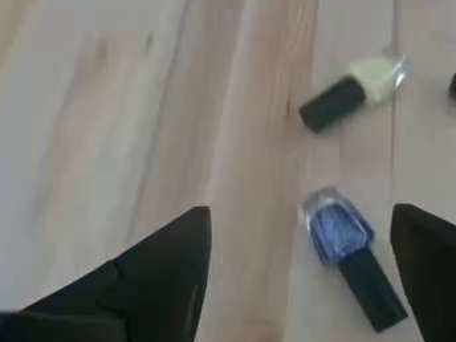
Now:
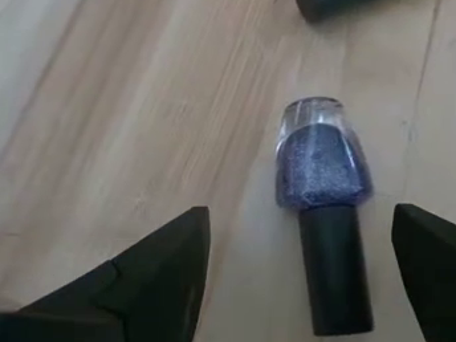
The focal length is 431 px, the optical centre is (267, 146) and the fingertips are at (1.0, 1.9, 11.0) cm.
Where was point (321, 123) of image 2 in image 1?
[334, 204]
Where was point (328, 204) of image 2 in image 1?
[354, 252]
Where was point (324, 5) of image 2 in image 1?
[321, 123]
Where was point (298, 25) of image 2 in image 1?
[304, 135]
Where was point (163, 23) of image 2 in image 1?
[213, 145]
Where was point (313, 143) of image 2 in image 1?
[330, 219]
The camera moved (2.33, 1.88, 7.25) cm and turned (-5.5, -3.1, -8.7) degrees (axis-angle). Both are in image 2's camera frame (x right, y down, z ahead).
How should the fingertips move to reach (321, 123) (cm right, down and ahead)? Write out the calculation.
In image 1: (334, 204)
Lens distortion: small
Without the rotation = (334, 204) rotated by (5.5, 3.1, 8.7) degrees = (351, 174)
Shift in y = 174 - 123 = 51 px
Pixels from centre = 174 - 146 = 28 px
Depth = (focal length * move down - pixels from centre * move ahead) / shift = (431 * 1.88 - 28 * 7.25) / 51 = (810.28 - 203) / 51 = 607.28 / 51 = 11.9 cm
Right of the camera = (x - centre x) * depth / focal length = (321 - 267) * 11.9 / 431 = 1.5 cm
Down from the camera = (y - centre y) * depth / focal length = (123 - 146) * 11.9 / 431 = -0.6 cm
Offset = (right, down, depth) - fingertips = (1.5, -0.6, 11.9) - (1.0, 1.9, 11.0) = (0.5, -2.5, 0.9) cm
Between the fingers? no
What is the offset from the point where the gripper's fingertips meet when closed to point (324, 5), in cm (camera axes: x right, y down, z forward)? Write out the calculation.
In image 1: (321, 123)
Lens distortion: small
Without the rotation = (321, 123) rotated by (5.5, 3.1, 8.7) degrees = (351, 91)
Shift in y = 91 - 5 = 86 px
Pixels from centre = 91 - 146 = -55 px
Depth = (focal length * move down - pixels from centre * move ahead) / shift = (431 * 1.88 - (-55) * 7.25) / 86 = (810.28 - (-398.75)) / 86 = 1209.03 / 86 = 14.1 cm
Right of the camera = (x - centre x) * depth / focal length = (324 - 267) * 14.1 / 431 = 1.9 cm
Down from the camera = (y - centre y) * depth / focal length = (5 - 146) * 14.1 / 431 = -4.6 cm
Offset = (right, down, depth) - fingertips = (1.9, -4.6, 14.1) - (1.0, 1.9, 11.0) = (0.9, -6.5, 3.1) cm
Between the fingers? no
